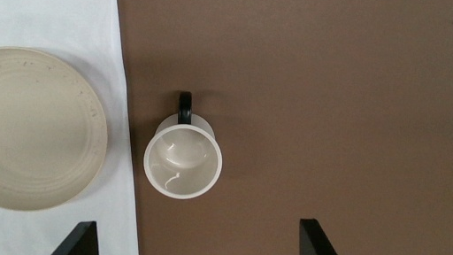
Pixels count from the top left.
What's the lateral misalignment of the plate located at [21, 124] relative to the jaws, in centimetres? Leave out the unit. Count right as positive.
-26.2

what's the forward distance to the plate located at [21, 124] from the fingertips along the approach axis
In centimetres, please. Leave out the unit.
30.8

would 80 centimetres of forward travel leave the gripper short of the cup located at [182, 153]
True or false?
false

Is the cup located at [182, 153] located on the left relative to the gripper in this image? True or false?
true

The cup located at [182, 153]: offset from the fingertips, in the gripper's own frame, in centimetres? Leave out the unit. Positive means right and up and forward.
(-4.2, -5.4, 33.0)

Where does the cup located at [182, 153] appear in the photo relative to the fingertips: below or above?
above

